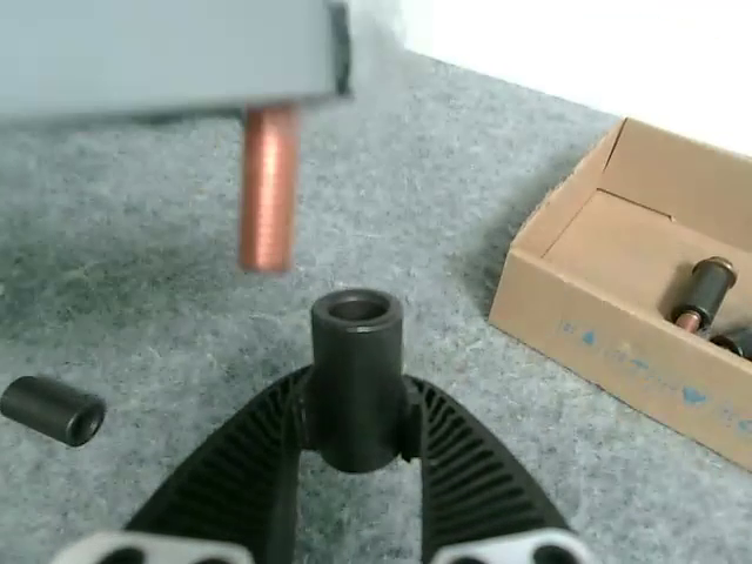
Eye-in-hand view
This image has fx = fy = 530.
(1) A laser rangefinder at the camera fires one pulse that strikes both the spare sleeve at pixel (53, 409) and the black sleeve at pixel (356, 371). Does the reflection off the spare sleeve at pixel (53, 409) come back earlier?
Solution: no
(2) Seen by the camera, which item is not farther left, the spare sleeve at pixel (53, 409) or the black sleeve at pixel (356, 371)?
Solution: the black sleeve
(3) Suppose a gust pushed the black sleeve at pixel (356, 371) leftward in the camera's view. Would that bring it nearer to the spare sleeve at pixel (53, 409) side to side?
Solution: yes
